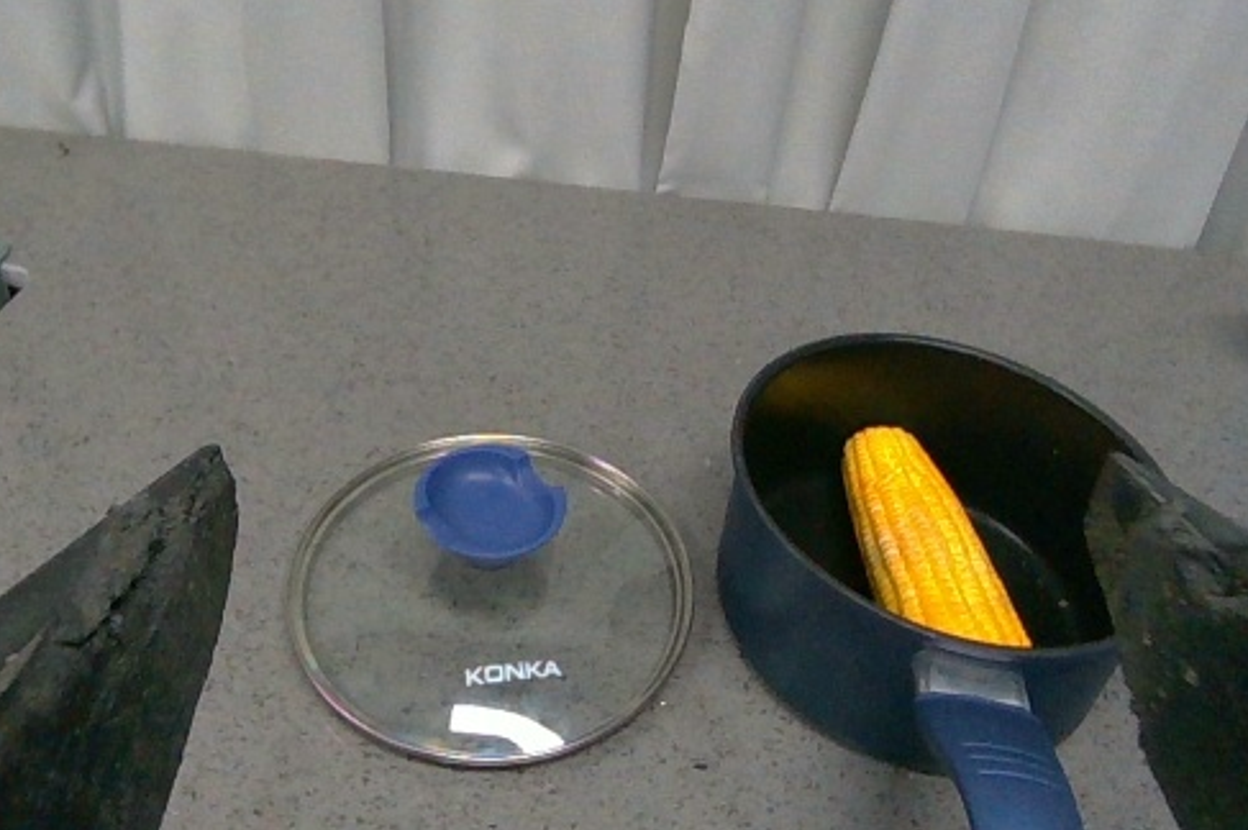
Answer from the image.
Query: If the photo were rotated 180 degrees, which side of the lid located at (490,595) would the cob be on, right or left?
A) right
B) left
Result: B)
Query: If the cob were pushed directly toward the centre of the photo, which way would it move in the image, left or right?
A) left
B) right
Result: A)
